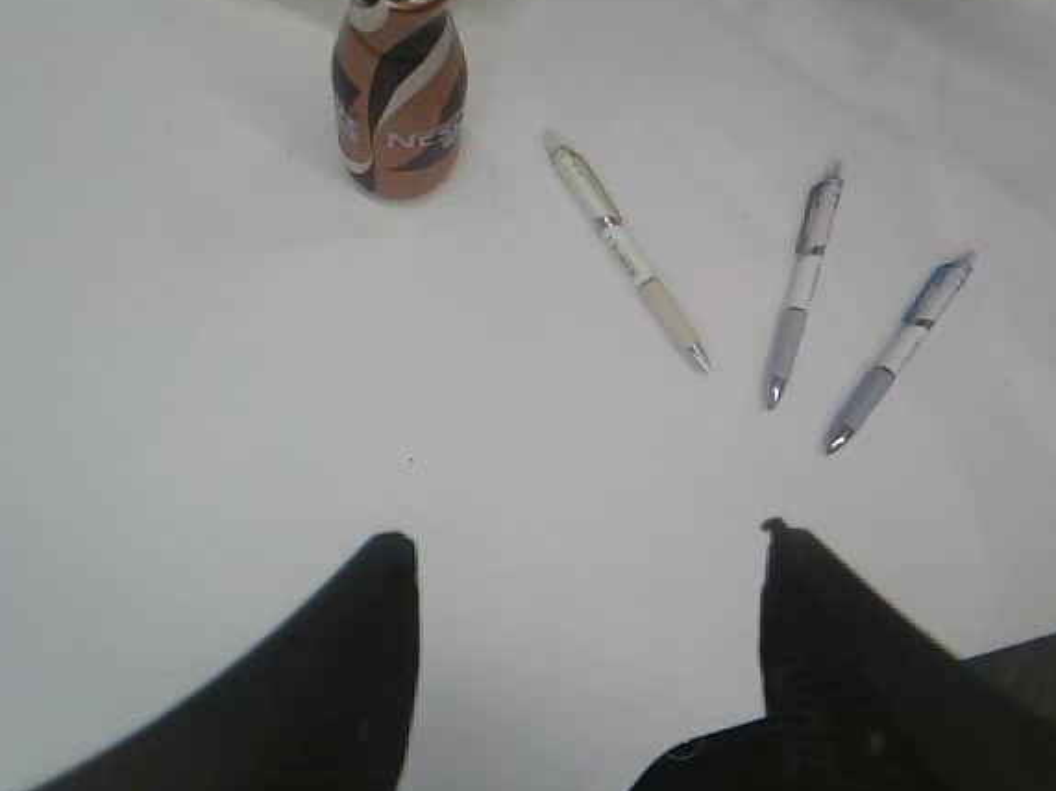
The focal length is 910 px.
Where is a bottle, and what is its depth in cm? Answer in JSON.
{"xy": [400, 73], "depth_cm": 35.7}
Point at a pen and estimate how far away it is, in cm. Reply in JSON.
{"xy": [577, 174], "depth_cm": 46.8}
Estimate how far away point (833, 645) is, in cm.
9.2
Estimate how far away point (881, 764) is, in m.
0.080
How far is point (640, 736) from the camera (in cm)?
40.5
